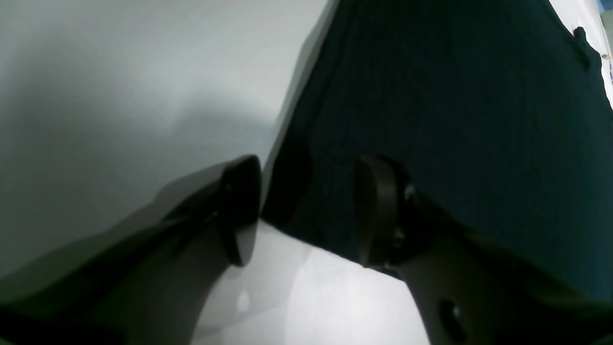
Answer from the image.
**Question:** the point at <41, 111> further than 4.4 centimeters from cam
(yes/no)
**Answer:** Yes

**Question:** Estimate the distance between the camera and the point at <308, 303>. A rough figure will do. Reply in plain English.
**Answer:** Around 11 centimeters.

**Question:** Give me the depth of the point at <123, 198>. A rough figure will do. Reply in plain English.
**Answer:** The camera is 9 centimeters from the point at <123, 198>.

